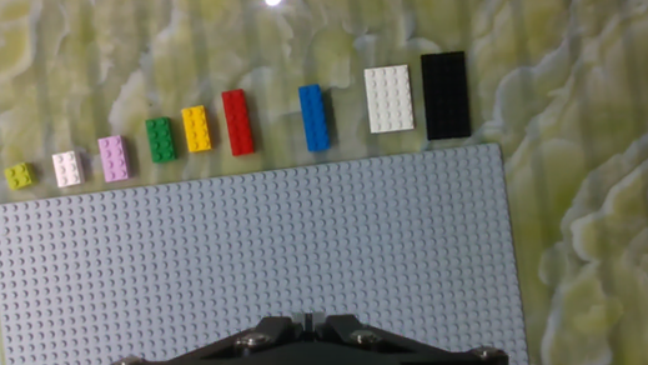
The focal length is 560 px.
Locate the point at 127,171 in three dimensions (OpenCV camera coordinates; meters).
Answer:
(-0.142, -0.008, 0.409)

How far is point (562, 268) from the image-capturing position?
42.5 cm

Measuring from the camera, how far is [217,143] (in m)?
0.419

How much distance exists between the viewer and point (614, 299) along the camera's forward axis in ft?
1.396

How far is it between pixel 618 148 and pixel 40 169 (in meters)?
0.430

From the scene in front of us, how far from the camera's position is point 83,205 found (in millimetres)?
416

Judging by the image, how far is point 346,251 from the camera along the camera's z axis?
0.419 m

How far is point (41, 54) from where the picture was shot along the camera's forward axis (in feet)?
1.364

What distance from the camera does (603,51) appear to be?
423mm

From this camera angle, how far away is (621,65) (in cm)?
42.4

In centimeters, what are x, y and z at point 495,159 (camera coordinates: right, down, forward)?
(12.7, -1.7, 42.0)

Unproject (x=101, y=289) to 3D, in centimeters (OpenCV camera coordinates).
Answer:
(-16.4, 7.8, 41.8)

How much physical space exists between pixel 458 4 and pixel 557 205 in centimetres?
16.7

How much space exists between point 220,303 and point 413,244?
0.149 meters

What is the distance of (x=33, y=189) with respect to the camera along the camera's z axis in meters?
0.417

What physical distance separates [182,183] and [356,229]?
0.437ft

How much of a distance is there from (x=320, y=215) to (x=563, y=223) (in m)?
0.182

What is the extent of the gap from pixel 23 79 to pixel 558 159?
15.84 inches
